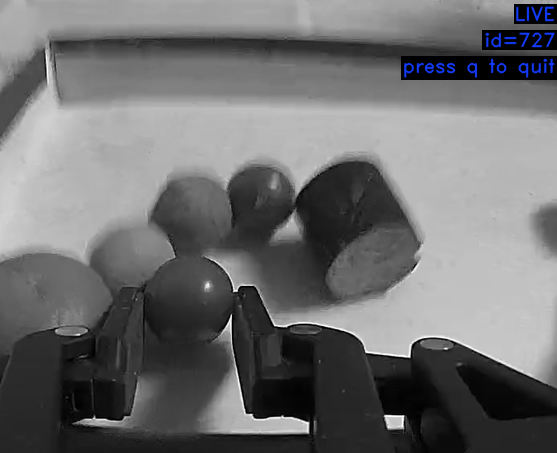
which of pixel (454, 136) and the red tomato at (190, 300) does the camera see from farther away Pixel (454, 136).
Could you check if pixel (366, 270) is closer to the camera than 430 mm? Yes.
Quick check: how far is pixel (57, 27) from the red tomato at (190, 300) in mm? Roughly 272 mm.
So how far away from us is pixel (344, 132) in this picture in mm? Roughly 273 mm.
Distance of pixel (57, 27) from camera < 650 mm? Yes.
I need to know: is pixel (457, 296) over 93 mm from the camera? Yes.
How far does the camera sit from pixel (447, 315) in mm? Roughly 196 mm.
